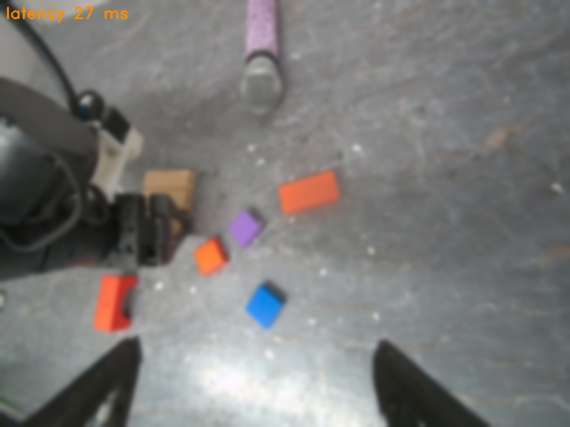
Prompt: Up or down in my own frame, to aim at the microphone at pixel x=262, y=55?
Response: up

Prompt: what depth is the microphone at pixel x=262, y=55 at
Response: 28.4 cm

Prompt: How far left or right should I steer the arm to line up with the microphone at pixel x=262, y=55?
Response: 1.0 cm to the right

